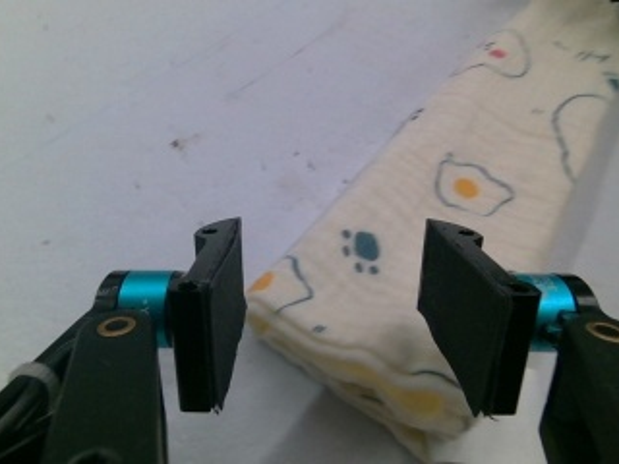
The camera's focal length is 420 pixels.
How much distance separates the camera from the spot at pixel 122,113?
about 18.7 cm
is the spot at pixel 445,159 behind the spot at pixel 58,26 depth-wise
no
What's the distance to the spot at pixel 507,221 from the camera position?
about 16.3 cm
the depth at the spot at pixel 372,350?
about 11.9 cm
